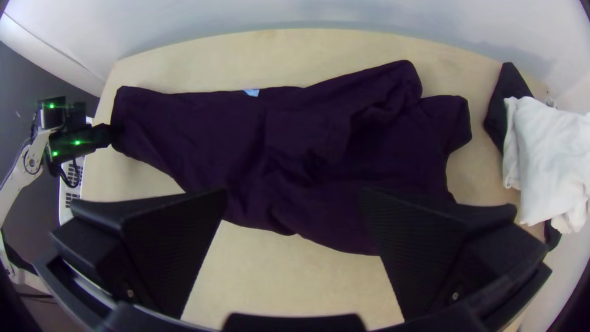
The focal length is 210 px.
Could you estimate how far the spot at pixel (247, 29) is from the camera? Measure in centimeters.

37.9cm

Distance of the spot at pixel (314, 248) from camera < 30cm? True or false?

true

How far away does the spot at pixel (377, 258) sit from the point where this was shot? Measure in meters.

0.212m

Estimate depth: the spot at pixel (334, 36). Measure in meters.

0.295m

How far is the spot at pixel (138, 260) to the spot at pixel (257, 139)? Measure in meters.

0.232m

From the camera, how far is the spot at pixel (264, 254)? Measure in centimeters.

24.4cm

